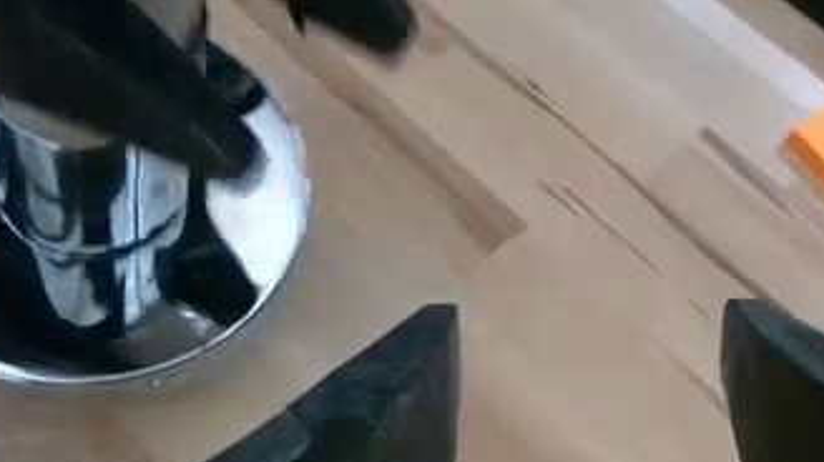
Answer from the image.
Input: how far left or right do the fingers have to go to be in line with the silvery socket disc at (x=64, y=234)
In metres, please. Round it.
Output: left by 0.11
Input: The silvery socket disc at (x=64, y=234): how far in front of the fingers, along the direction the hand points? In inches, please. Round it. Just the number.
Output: 3
